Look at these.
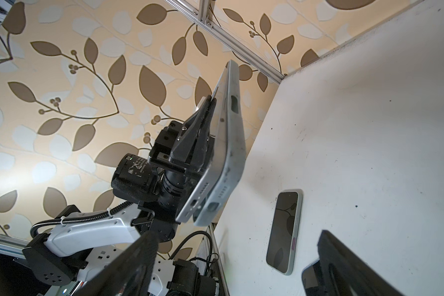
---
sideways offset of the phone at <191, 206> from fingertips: 26 mm left.
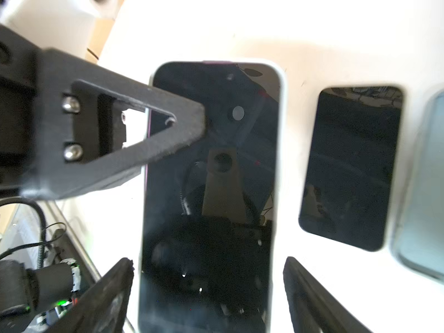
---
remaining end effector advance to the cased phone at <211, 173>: 23 mm.
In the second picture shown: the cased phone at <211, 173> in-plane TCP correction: 3 mm right; 39 mm up.
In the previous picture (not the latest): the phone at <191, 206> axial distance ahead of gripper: 13 mm.
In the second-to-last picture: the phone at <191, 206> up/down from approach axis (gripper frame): 12 mm up.
